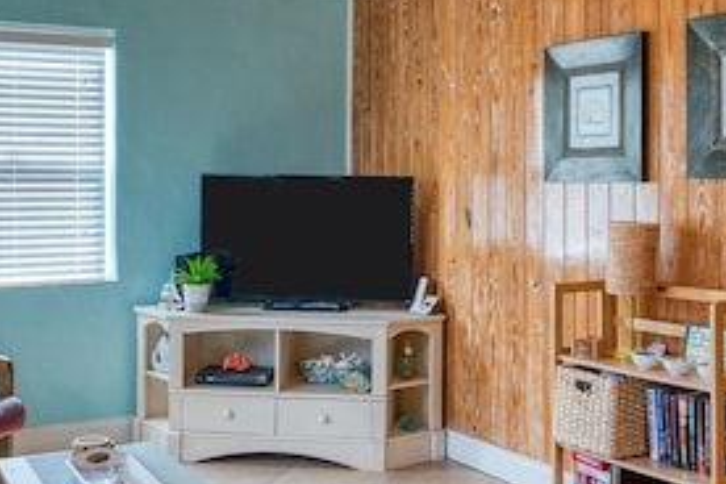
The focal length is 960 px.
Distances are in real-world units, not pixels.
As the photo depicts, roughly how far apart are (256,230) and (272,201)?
16 centimetres

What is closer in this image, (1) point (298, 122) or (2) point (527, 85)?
(2) point (527, 85)

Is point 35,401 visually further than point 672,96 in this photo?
Yes

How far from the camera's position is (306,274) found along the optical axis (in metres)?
4.74

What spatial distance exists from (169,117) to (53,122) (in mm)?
571

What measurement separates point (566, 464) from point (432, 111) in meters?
1.88

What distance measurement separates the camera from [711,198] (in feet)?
10.9

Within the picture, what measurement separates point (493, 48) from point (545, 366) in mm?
1438

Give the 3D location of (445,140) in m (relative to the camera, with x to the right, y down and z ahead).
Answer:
(0.41, -0.50, 4.68)

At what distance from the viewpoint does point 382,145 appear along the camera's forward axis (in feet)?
17.0

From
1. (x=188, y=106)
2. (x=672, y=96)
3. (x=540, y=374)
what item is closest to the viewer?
(x=672, y=96)

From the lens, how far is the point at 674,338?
11.2ft

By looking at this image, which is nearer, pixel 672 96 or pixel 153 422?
pixel 672 96

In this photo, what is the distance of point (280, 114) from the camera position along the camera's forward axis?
17.3 feet

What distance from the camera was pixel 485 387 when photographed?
450 centimetres

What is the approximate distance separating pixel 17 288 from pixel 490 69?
2460 mm

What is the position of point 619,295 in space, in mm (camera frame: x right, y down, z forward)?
(954, 196, 3566)

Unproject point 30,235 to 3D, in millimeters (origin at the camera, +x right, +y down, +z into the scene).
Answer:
(-1596, -40, 4714)

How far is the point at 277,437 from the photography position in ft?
15.2

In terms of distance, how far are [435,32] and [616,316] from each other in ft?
5.82

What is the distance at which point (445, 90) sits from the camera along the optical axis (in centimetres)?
466

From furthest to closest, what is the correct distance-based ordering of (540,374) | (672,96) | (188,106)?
(188,106), (540,374), (672,96)

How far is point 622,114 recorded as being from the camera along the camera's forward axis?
3.63 metres
